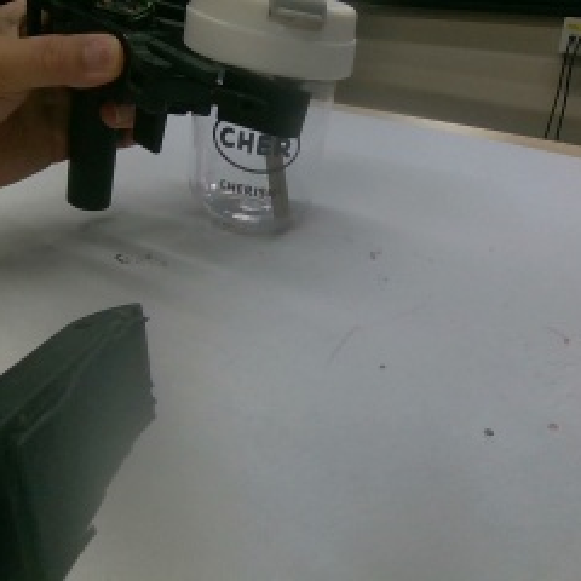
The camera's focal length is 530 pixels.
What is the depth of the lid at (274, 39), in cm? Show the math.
Real span ≈ 7.8 cm
Opposite edges: (185, 39), (354, 39)
Span in the image = 354 − 185 = 169 px
Distance from the camera = focal length × real span ÷ span in the image = 530 × 7.8 ÷ 169 = 24.5 cm
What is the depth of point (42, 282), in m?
0.253
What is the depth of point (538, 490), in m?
0.156
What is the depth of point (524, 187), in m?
0.355
